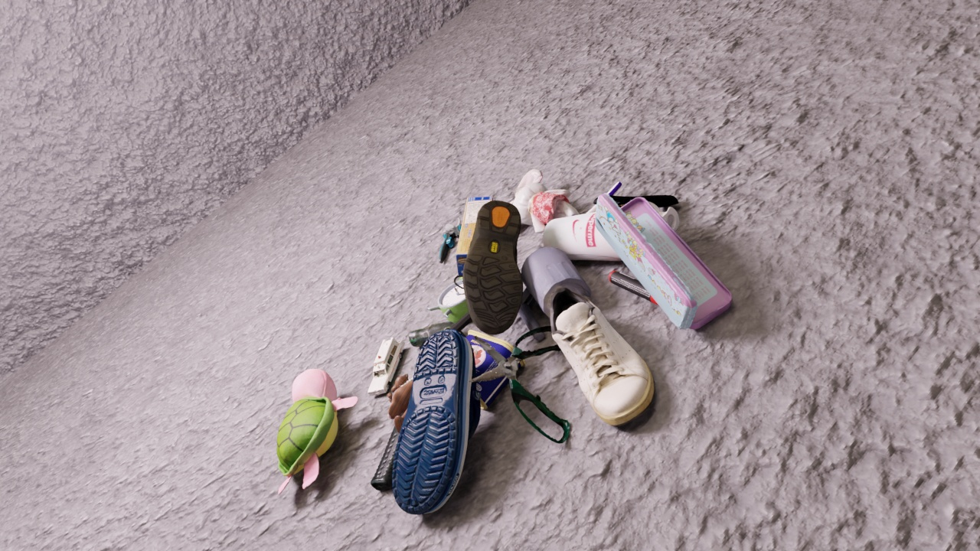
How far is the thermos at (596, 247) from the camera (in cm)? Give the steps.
Edge pixels: (542, 232), (678, 226)
Real size parallel to the image plane: about 21.7 cm
Apparent size = sqrt((678 - 542)^2 + (232 - 226)^2) = 136 px
Focal length: about 700 px
Depth = focal length * real size / apparent size = 700 * 21.7 / 136 = 111.7 cm
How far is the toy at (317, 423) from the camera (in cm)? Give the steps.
Edge pixels: (334, 385), (277, 492)
Real size parallel to the image plane: about 20.0 cm
Apparent size = sqrt((334 - 277)^2 + (492 - 385)^2) = 121 px
Depth = focal length * real size / apparent size = 700 * 20.0 / 121 = 115.7 cm
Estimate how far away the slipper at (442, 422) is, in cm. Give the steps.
Edge pixels: (460, 332), (416, 514)
Real size parallel to the image plane: about 25.7 cm
Apparent size = sqrt((460 - 416)^2 + (514 - 332)^2) = 187 px
Depth = focal length * real size / apparent size = 700 * 25.7 / 187 = 96.2 cm
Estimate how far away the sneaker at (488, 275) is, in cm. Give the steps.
Edge pixels: (490, 201), (493, 335)
Real size parallel to the image plane: about 21.8 cm
Apparent size = sqrt((493 - 490)^2 + (335 - 201)^2) = 134 px
Depth = focal length * real size / apparent size = 700 * 21.8 / 134 = 113.9 cm
